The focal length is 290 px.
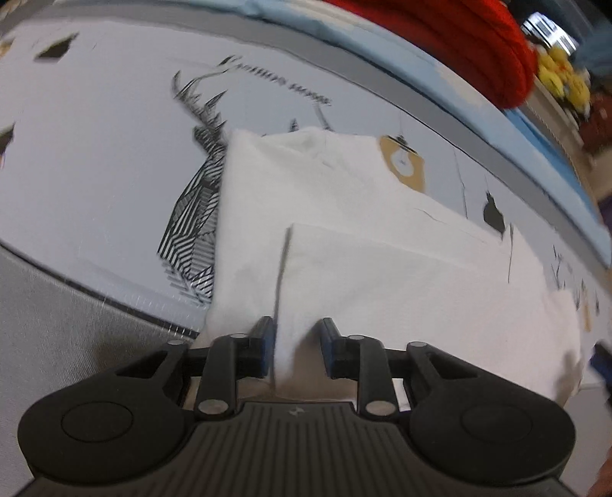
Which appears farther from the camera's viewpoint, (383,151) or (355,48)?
(355,48)

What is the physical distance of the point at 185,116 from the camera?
204mm

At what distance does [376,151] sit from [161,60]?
0.24 metres

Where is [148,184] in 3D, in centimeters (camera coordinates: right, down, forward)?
(-10.5, -5.0, 17.4)

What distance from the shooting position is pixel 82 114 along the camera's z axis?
0.561 feet

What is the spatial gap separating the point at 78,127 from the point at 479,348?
1.315 feet

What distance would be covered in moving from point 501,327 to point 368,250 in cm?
18.8

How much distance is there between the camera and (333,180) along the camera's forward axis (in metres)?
0.20

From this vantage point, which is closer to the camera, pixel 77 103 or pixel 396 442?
pixel 396 442

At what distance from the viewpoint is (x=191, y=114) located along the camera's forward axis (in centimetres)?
20.7

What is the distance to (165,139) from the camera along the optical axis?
0.19 meters

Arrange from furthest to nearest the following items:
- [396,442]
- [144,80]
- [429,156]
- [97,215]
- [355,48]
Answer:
[355,48], [429,156], [144,80], [97,215], [396,442]

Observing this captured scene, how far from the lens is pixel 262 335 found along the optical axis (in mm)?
112

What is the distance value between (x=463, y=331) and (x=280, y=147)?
0.21 meters

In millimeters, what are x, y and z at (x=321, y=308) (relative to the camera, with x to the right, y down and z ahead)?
(14, 32, 171)

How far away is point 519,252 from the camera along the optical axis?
12.33 inches

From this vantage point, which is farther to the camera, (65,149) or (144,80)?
(144,80)

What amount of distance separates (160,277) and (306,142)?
13.7 cm

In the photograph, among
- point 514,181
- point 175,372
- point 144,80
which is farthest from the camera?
point 514,181

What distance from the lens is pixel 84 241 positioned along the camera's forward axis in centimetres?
14.5

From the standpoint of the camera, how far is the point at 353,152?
23.3cm

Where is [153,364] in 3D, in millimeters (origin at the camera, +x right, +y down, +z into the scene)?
(-48, 36, 80)

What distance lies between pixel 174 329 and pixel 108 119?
0.596ft
